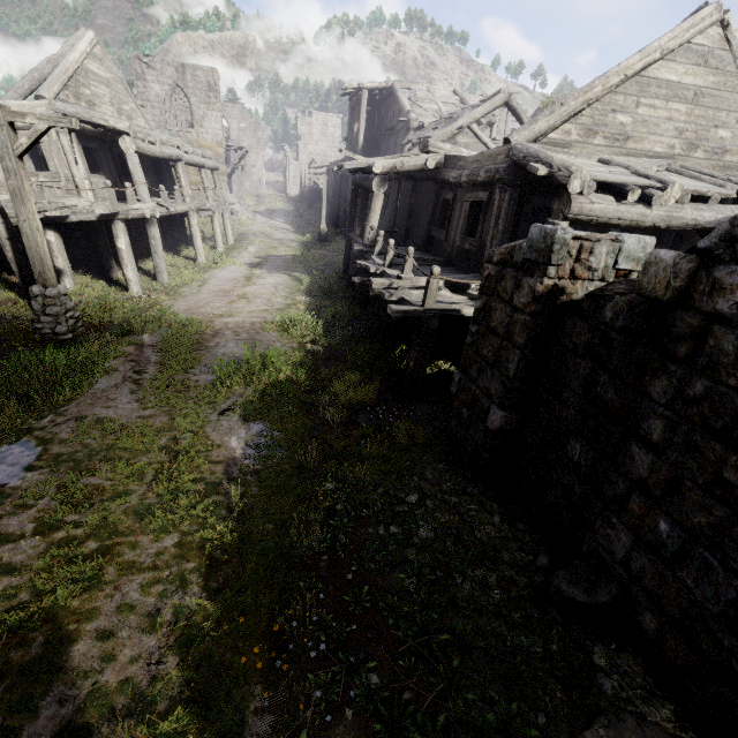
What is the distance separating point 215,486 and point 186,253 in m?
20.5

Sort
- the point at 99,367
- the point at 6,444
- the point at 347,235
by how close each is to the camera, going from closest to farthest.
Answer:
1. the point at 6,444
2. the point at 99,367
3. the point at 347,235

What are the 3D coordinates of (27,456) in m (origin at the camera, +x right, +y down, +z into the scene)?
(-4.67, 1.19, 5.04)

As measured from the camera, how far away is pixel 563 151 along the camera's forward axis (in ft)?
28.3

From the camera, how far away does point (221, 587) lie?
12.0ft

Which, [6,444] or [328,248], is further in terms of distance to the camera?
[328,248]

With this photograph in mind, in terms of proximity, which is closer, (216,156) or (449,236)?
(449,236)

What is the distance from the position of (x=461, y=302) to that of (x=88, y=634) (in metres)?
7.57

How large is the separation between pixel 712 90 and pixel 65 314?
54.1 ft

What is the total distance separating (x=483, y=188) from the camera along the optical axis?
9.73 meters

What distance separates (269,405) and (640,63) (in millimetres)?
10994

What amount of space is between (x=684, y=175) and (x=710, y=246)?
837 cm

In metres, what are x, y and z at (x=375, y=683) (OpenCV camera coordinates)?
(0.05, 2.69, 3.16)

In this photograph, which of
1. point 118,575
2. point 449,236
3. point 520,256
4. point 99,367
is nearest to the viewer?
point 118,575

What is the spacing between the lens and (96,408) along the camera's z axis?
244 inches

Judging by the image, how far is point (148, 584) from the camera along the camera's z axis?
3.61 metres

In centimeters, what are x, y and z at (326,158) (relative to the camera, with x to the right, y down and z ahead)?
(-618, -3092, 5422)

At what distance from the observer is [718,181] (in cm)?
811

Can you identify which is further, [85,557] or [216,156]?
[216,156]

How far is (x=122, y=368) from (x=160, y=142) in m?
13.7

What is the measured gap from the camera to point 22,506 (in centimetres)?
432

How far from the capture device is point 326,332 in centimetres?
1081

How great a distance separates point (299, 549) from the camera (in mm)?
4191
